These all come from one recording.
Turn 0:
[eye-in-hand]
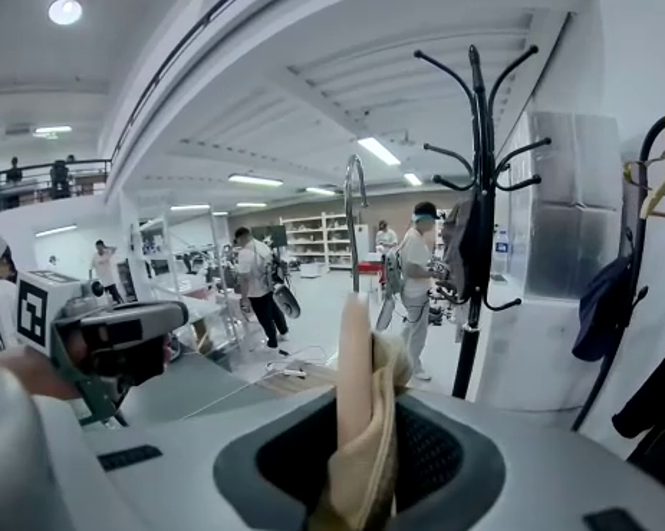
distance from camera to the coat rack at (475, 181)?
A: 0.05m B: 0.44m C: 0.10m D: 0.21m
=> B
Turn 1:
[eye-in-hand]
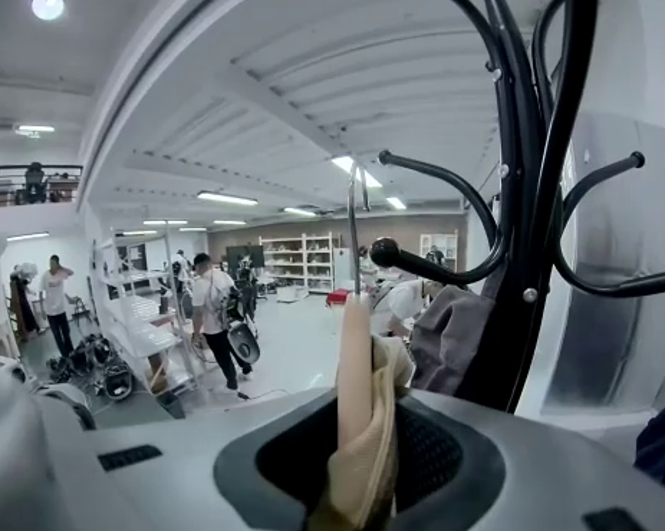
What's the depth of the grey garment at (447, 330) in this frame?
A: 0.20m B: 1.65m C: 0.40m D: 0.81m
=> A
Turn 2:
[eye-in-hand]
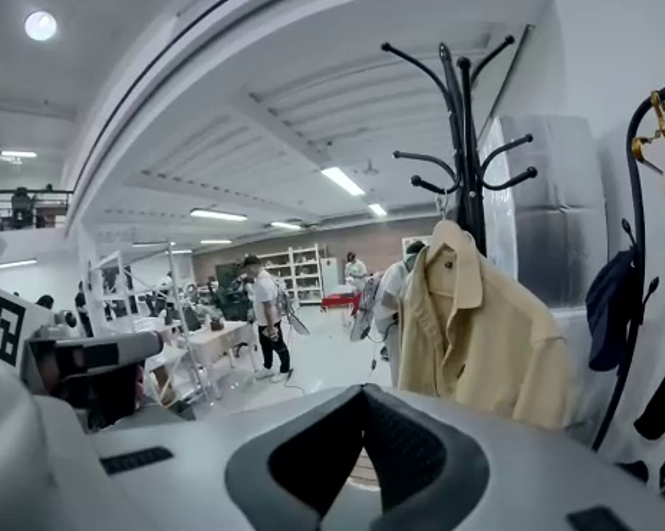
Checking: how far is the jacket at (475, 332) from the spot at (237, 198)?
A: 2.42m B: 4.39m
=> B
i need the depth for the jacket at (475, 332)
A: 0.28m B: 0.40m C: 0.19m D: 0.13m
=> A
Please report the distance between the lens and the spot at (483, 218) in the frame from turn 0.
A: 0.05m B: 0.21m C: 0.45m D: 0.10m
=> C
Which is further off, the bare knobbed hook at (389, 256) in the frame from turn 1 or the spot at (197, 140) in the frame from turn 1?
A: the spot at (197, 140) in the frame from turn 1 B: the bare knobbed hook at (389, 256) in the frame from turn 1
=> A
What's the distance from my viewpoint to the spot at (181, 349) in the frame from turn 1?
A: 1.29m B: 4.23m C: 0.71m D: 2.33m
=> D
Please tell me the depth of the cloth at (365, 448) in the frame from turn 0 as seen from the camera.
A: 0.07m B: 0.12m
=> A
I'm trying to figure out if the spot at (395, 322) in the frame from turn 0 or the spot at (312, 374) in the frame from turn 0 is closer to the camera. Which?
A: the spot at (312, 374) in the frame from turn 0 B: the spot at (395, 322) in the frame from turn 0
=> A
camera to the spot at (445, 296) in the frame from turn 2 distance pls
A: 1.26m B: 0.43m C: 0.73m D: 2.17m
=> B
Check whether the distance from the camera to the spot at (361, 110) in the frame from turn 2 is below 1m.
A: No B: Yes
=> A
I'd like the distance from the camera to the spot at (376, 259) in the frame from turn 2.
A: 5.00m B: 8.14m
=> A
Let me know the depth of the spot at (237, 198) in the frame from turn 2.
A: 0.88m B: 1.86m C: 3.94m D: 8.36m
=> C
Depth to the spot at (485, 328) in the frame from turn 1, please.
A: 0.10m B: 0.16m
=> B
